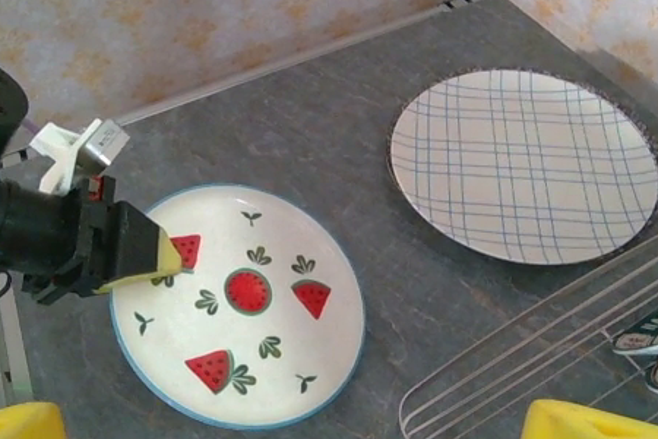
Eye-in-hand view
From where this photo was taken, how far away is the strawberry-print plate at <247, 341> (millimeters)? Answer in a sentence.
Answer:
From where the picture was taken, the strawberry-print plate at <247, 341> is about 440 mm away.
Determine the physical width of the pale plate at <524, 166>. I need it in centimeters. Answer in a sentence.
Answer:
The width across the pale plate at <524, 166> works out to 25 cm.
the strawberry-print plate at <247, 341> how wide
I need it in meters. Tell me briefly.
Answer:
In reality, the strawberry-print plate at <247, 341> is 0.16 m wide.
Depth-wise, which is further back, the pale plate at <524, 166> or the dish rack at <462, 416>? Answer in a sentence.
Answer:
In terms of distance to the camera, between the pale plate at <524, 166> and the dish rack at <462, 416> the larger belongs to the pale plate.
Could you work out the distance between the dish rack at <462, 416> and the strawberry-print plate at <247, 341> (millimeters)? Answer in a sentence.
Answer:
In the real scene, the dish rack at <462, 416> and the strawberry-print plate at <247, 341> are separated by 181 mm, point to point.
